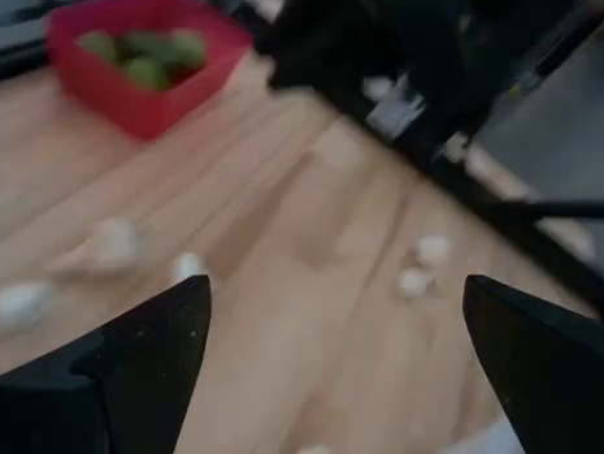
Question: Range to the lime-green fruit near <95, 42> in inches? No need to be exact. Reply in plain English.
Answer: The camera is separated from the lime-green fruit near <95, 42> by 15 in.

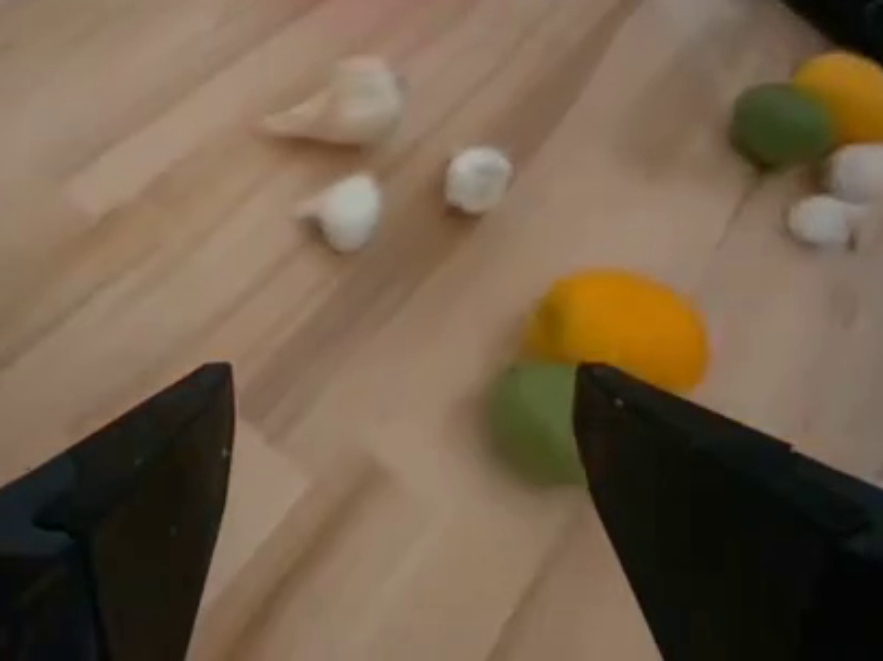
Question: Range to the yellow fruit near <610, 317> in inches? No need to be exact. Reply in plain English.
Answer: The camera is separated from the yellow fruit near <610, 317> by 12 in.

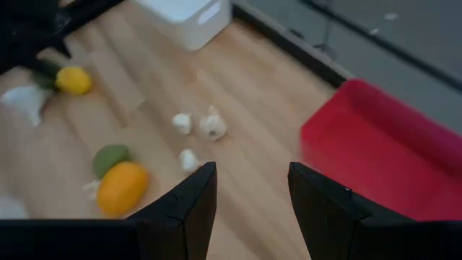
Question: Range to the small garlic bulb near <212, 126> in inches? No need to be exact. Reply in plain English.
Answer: The camera is separated from the small garlic bulb near <212, 126> by 14 in.

